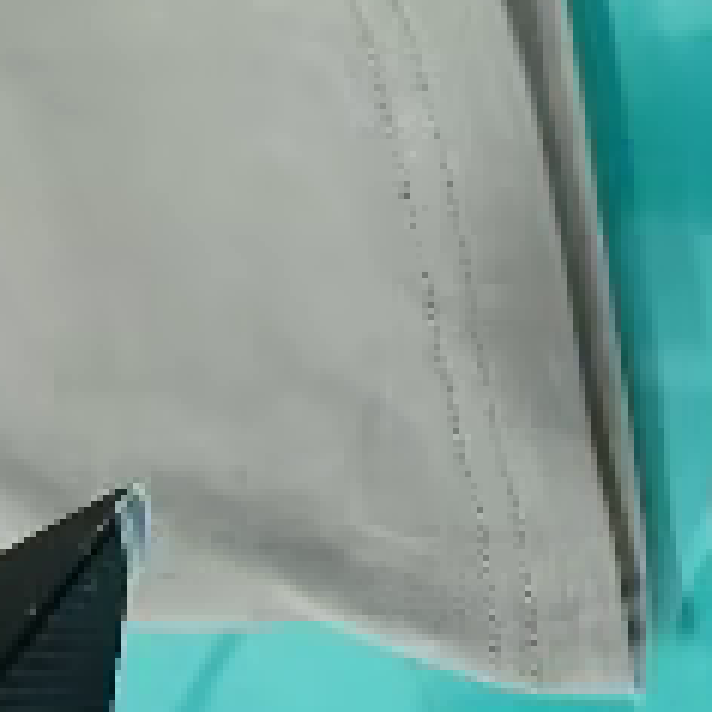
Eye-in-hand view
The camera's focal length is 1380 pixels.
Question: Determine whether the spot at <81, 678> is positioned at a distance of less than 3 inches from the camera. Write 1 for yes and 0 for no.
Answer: 0

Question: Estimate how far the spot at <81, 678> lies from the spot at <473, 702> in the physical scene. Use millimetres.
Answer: 111 millimetres

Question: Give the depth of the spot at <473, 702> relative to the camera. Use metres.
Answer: 0.242 metres

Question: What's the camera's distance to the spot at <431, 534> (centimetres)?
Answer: 23.0 centimetres

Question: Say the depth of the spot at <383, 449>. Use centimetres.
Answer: 22.6 centimetres

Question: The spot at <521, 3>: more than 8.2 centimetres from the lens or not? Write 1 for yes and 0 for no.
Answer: 1

